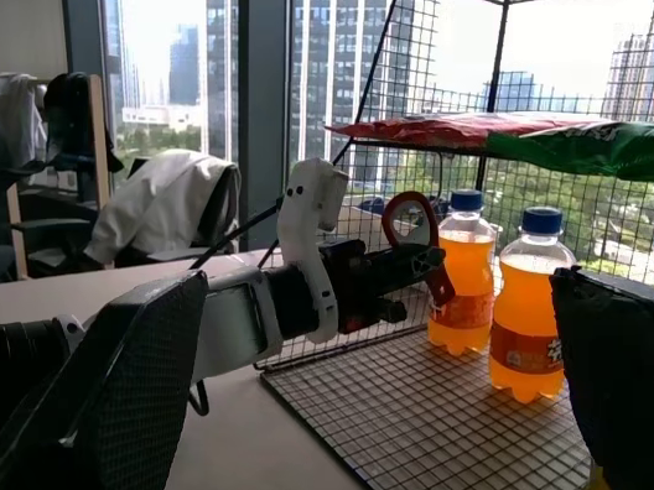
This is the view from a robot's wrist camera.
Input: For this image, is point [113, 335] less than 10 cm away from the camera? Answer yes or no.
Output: Yes.
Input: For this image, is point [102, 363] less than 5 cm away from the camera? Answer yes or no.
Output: No.
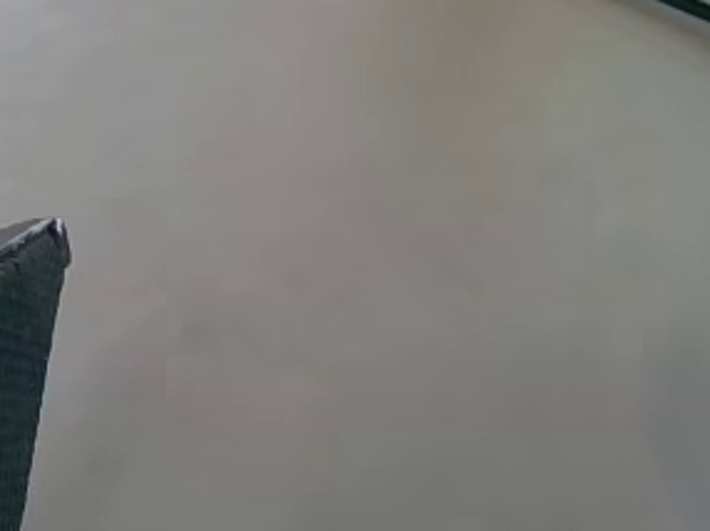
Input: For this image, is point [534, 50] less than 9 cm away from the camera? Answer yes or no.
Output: No.
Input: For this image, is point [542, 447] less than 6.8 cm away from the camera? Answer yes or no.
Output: No.
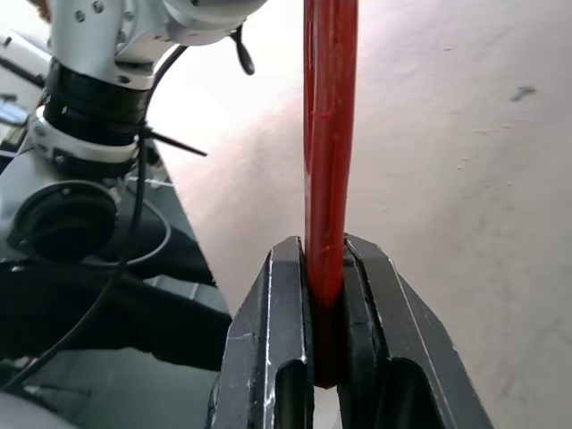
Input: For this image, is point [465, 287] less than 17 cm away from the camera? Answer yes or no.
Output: Yes.
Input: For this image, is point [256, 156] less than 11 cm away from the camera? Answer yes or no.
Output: No.
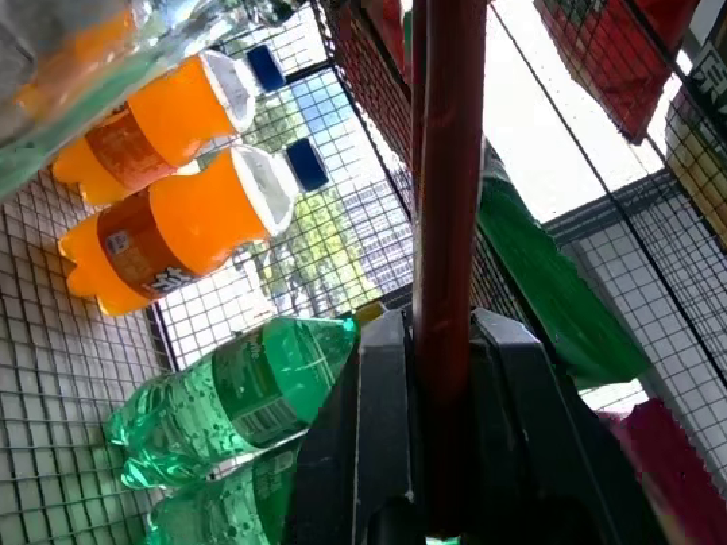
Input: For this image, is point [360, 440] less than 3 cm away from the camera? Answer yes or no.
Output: No.
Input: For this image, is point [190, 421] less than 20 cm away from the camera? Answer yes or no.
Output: No.
